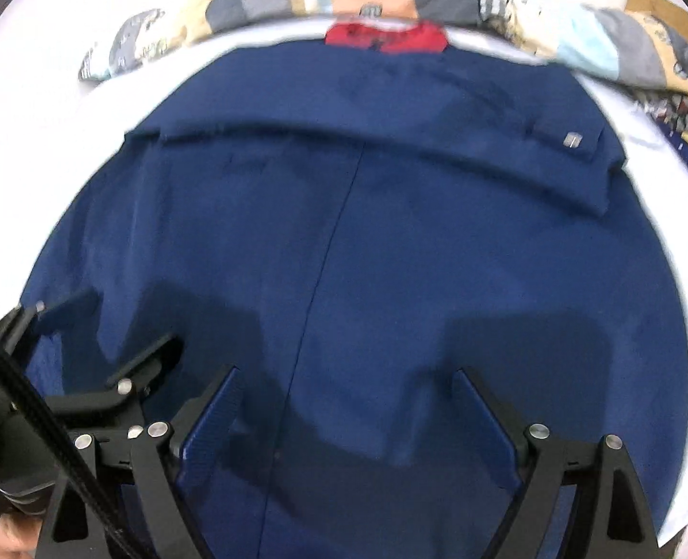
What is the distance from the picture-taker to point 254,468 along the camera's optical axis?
0.111m

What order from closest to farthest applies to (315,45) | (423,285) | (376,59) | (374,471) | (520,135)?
(374,471), (423,285), (520,135), (376,59), (315,45)

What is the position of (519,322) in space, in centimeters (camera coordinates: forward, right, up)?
(12.6, 8.6, -2.1)

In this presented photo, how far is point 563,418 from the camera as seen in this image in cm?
10.2

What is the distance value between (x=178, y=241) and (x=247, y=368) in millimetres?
97

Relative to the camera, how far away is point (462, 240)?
0.145 m

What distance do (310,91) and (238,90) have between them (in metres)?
0.093

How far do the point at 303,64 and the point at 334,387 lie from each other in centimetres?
33.5

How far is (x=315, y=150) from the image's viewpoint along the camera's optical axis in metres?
0.188

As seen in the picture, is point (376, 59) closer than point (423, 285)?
No

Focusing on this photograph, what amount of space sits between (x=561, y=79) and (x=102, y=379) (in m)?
0.542

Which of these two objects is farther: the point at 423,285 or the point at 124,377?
the point at 423,285

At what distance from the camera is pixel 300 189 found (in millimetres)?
170

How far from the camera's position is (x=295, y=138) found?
199 mm

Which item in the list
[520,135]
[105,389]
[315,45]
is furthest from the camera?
[315,45]

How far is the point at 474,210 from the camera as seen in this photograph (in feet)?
0.505

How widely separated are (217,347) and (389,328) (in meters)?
0.085

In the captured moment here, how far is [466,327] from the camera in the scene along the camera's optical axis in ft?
0.418

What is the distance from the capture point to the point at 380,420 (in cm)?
11.6

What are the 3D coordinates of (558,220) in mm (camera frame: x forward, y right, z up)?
(148, 135, 38)

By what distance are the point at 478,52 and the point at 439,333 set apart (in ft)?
1.314

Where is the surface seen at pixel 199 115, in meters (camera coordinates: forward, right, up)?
(0.244, -0.149, 0.169)

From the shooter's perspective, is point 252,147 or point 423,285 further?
point 252,147
